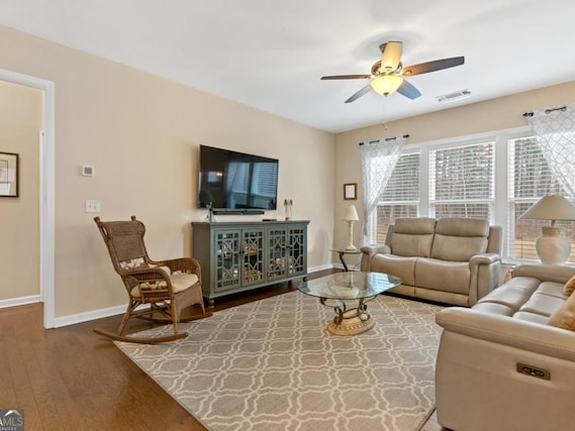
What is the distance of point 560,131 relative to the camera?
3631 mm

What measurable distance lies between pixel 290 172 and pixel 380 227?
5.94ft

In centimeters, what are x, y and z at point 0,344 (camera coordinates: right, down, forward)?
(-227, 102, 241)

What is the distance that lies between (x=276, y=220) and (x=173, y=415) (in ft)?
10.3

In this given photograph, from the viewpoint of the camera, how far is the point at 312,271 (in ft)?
17.8

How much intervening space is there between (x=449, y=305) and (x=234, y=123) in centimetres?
352

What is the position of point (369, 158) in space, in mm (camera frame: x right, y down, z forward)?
(1403, -974, 5326)

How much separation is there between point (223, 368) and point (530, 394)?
166cm

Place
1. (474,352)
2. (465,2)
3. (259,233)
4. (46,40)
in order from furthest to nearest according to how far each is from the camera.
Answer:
1. (259,233)
2. (46,40)
3. (465,2)
4. (474,352)

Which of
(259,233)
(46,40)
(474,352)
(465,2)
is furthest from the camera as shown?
(259,233)

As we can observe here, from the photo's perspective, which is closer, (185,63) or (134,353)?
(134,353)

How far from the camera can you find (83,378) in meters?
1.93

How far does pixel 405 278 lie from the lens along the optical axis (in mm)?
3786

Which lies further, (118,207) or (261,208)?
(261,208)

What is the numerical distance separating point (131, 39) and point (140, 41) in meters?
0.07

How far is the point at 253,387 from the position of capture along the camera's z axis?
187 cm

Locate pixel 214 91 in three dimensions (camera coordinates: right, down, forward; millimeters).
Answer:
(-914, -1562, 3865)

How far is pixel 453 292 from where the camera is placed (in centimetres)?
348

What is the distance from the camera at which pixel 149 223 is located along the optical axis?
3.40 meters

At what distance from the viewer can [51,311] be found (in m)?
2.76

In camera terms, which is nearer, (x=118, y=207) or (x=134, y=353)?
(x=134, y=353)

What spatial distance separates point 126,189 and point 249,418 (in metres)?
2.59

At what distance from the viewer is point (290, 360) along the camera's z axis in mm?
2204
